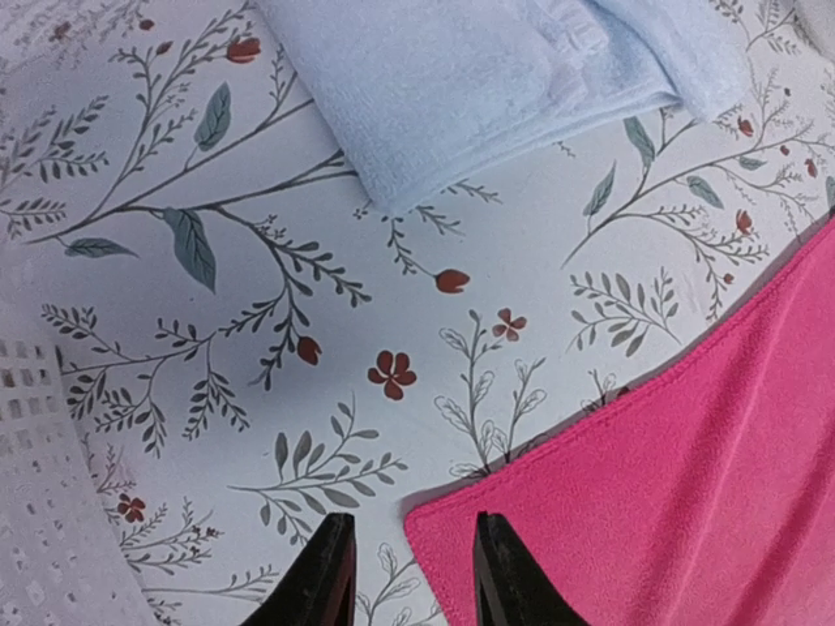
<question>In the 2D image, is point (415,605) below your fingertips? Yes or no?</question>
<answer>yes</answer>
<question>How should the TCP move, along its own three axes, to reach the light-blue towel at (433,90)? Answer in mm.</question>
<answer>right by 6 mm; up by 93 mm; forward by 91 mm</answer>
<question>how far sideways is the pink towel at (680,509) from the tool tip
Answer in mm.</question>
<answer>right by 116 mm</answer>
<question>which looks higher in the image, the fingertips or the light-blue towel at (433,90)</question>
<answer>the light-blue towel at (433,90)</answer>
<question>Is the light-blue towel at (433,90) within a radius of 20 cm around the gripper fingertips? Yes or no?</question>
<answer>yes</answer>
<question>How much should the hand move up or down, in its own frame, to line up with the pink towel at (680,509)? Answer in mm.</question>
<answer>down by 61 mm</answer>
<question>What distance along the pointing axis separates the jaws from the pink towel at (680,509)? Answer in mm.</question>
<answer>around 42 mm</answer>
